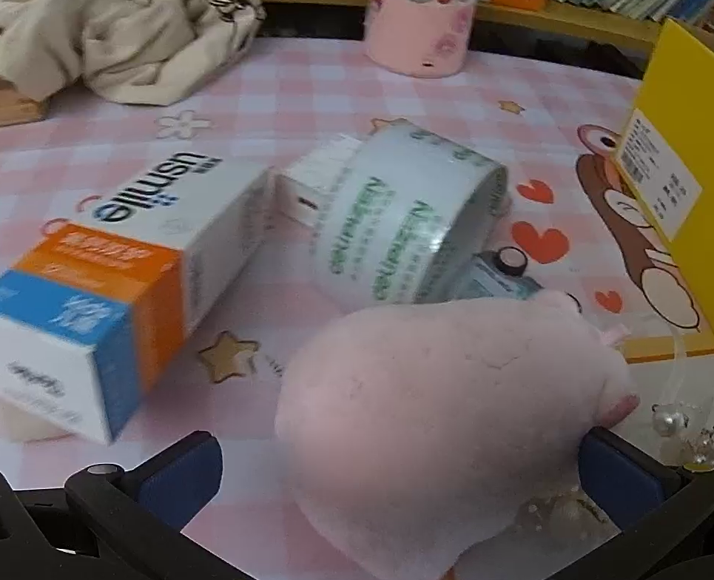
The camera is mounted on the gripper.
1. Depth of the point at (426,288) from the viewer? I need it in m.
0.192 metres
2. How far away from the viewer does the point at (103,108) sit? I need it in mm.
354 millimetres
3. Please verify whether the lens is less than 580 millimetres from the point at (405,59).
yes
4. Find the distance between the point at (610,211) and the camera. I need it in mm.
325 millimetres
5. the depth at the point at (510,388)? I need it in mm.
125 millimetres
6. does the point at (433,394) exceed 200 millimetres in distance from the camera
no
